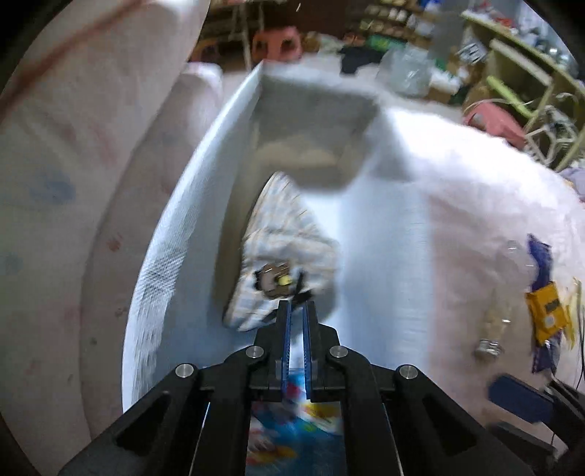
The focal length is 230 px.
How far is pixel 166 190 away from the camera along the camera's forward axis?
170mm

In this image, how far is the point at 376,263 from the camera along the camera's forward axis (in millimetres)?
148

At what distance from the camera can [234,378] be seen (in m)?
0.063

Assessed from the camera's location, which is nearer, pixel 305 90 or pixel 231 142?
pixel 231 142

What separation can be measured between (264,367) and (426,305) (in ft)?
0.285

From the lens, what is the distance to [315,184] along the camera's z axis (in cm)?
22.8

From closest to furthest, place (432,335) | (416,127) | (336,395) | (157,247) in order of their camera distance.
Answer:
(336,395) → (157,247) → (432,335) → (416,127)

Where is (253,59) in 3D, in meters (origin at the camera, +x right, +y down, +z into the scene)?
(-0.272, -1.240, 1.062)

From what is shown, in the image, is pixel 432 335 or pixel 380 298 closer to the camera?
pixel 380 298

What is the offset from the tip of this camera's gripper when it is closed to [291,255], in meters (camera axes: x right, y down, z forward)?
(-0.003, -0.032, 0.019)

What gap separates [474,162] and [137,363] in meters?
0.435

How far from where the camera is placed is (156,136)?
0.154 metres

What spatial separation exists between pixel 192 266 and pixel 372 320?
11.3 cm

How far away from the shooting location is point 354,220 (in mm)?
188

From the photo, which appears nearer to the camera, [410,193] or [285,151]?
[410,193]

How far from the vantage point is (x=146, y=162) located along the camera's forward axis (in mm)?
145

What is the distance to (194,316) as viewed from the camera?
0.349ft

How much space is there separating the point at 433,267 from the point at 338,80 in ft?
0.641

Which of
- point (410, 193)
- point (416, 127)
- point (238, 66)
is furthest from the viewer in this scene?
point (238, 66)

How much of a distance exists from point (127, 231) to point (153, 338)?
9.7cm

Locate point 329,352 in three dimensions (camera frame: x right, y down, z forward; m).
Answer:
(0.012, 0.037, 0.076)

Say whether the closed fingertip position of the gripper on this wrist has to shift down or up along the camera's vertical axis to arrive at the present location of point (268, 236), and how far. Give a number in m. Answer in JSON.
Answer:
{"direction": "up", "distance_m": 0.045}

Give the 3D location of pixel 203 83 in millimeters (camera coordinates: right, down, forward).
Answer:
(-121, -219, 218)

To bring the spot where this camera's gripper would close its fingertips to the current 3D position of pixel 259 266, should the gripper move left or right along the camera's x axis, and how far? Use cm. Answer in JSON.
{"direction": "left", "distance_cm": 2.3}

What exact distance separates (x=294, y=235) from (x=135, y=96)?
17.2 centimetres

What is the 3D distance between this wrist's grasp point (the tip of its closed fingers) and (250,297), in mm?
30

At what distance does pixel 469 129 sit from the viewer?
311 millimetres
